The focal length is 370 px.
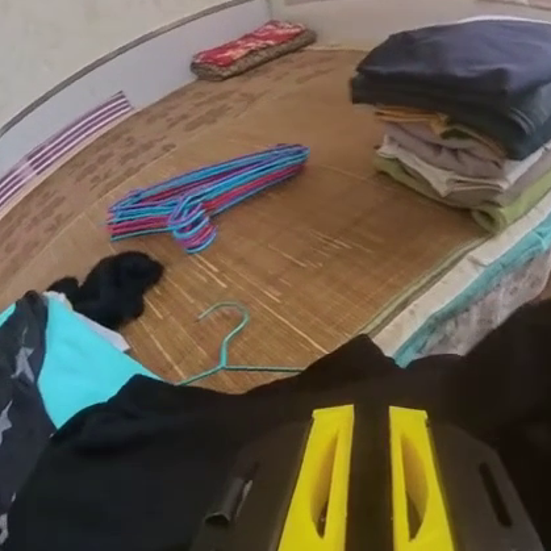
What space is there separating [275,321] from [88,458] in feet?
1.201

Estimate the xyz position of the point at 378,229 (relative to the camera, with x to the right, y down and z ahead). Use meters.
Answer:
(0.202, -0.099, 0.754)

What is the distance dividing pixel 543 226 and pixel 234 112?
1.360m

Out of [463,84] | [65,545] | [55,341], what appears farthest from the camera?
[55,341]

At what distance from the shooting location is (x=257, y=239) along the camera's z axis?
0.850 meters

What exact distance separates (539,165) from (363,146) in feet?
1.642

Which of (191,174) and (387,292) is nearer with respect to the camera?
(387,292)

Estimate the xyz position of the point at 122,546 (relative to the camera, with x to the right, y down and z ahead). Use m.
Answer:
(-0.208, 0.297, 0.356)

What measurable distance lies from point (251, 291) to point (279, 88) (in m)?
1.389

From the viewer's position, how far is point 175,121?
73.98 inches

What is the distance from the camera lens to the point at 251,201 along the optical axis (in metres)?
0.986

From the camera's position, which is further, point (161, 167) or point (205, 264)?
point (161, 167)

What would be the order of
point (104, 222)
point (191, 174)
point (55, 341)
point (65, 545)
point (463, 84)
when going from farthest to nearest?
1. point (104, 222)
2. point (191, 174)
3. point (55, 341)
4. point (463, 84)
5. point (65, 545)

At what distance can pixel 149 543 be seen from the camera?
1.153ft

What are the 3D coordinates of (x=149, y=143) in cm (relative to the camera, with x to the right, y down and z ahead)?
(-60.0, -63.4, 174.5)

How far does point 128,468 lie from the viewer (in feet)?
1.398

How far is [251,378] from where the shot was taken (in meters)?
0.575

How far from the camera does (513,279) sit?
0.696 meters

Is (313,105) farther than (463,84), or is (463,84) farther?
(313,105)

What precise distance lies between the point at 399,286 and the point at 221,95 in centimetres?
176.9

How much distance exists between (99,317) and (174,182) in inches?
17.53

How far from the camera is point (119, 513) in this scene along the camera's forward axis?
386 mm

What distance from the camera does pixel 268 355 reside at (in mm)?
596
